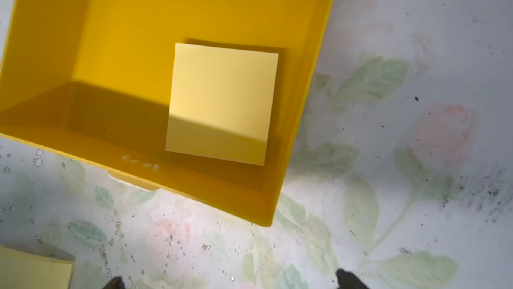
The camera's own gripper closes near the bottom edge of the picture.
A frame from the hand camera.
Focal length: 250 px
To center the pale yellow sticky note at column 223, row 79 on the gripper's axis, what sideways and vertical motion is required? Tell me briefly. It's 8mm to the left and 42mm up.
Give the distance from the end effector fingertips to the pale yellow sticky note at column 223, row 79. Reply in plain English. Straight-line range from the fingertips to the pale yellow sticky note at column 223, row 79: 133mm.
